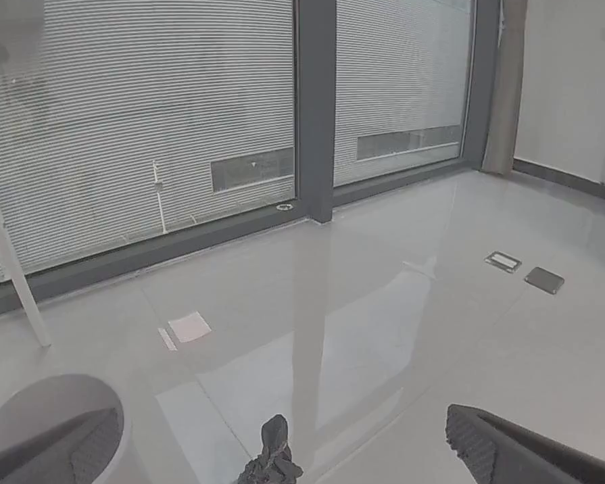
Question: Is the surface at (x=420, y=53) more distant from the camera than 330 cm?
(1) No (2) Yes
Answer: 1

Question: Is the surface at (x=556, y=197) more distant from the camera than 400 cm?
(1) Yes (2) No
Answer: 2

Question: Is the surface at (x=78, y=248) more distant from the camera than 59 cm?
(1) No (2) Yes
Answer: 2

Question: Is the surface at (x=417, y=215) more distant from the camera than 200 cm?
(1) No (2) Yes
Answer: 1

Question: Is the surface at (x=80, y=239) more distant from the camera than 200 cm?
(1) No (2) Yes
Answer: 1

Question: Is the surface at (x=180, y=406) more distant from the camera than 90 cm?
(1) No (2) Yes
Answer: 1

